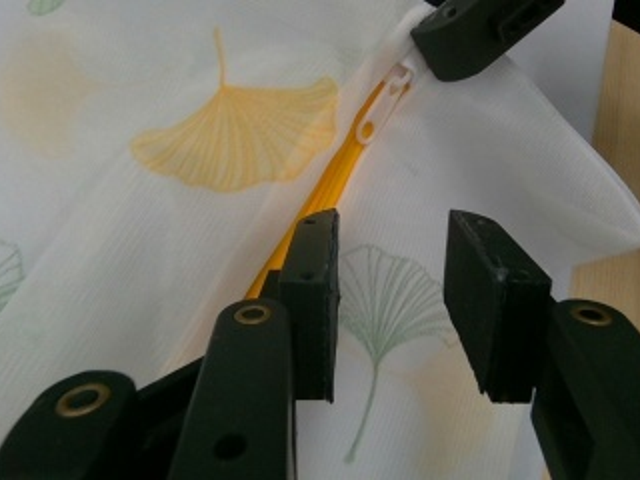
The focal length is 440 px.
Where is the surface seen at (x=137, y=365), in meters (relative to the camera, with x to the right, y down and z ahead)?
(-0.046, 0.031, 0.112)

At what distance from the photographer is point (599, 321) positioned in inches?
2.67

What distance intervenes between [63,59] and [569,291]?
221mm

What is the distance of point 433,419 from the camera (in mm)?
141

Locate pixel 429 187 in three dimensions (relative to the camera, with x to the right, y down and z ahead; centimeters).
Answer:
(4.3, -2.1, 16.9)

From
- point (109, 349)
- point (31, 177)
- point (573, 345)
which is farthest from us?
point (31, 177)

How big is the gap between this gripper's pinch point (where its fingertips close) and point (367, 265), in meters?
0.046

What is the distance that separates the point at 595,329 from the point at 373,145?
117 millimetres

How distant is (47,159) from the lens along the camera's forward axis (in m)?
0.148

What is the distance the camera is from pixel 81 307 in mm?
132

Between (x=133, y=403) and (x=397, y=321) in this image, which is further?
(x=397, y=321)

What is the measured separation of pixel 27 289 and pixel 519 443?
164 mm

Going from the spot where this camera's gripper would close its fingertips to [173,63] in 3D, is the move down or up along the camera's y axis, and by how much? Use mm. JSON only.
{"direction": "up", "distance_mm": 70}

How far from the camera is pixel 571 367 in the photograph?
2.46 inches

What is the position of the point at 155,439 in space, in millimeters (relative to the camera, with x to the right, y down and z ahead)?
(-25, 31, 68)

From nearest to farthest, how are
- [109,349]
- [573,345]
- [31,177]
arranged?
[573,345], [109,349], [31,177]

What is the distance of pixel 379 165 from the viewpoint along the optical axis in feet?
0.550

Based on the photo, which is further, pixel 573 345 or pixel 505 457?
pixel 505 457

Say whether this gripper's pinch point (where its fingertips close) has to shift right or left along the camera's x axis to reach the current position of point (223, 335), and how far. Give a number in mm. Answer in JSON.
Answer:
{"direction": "left", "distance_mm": 33}

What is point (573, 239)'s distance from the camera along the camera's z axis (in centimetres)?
16.6

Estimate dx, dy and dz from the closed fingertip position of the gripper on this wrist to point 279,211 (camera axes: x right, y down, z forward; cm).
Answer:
(-3.1, -1.1, 3.0)

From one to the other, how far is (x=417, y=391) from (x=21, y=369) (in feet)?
0.382

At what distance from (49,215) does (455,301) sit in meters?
0.125

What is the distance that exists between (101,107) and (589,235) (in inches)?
7.41

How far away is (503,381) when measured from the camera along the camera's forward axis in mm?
78

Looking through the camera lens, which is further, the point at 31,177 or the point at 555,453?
the point at 31,177

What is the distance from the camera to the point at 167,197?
14.5cm
